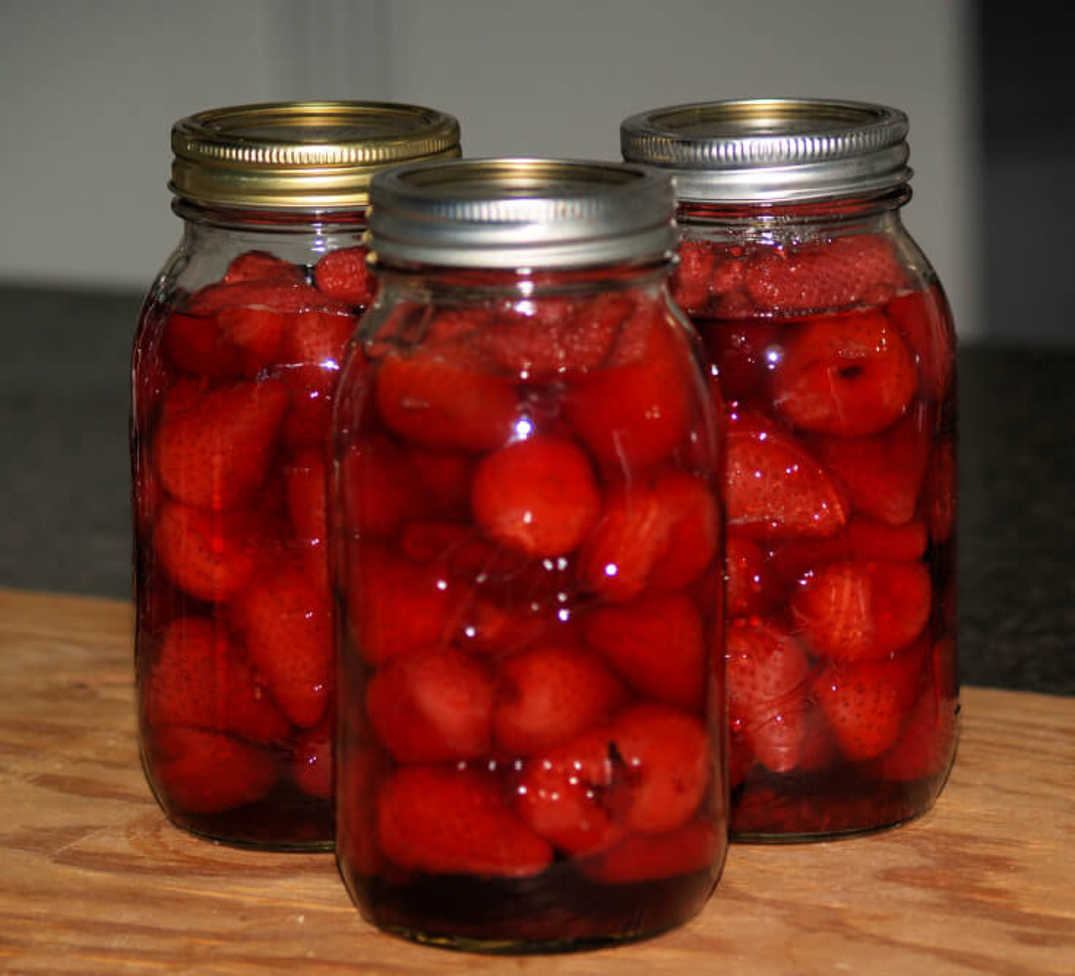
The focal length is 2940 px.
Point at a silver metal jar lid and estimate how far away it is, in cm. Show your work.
Location: (521, 214)
Endpoints: (369, 214), (673, 214)
Size in pixels = 673 - 369 = 304 px
Physical size ≈ 7.0 cm
Distance from the camera = focal length * physical size / size in pixels = 2940 * 7.0 / 304 = 67.7 cm
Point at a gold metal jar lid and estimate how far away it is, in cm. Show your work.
Location: (300, 151)
Endpoints: (171, 166), (458, 133)
Size in pixels = sqrt((458 - 171)^2 + (166 - 133)^2) = 289 px
Physical size ≈ 7.3 cm
Distance from the camera = focal length * physical size / size in pixels = 2940 * 7.3 / 289 = 74.3 cm
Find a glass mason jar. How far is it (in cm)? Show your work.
Location: (530, 564)
Endpoints: (518, 160), (536, 950)
Size in pixels = sqrt((536 - 518)^2 + (950 - 160)^2) = 790 px
Physical size ≈ 18.6 cm
Distance from the camera = focal length * physical size / size in pixels = 2940 * 18.6 / 790 = 69.2 cm
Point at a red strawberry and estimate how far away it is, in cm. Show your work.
Location: (290, 638)
Endpoints: (272, 565), (310, 725)
Size in pixels = sqrt((310 - 272)^2 + (725 - 565)^2) = 164 px
Physical size ≈ 4.2 cm
Distance from the camera = focal length * physical size / size in pixels = 2940 * 4.2 / 164 = 75.3 cm
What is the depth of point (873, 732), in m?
0.761
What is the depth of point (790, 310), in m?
0.745
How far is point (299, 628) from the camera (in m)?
0.755
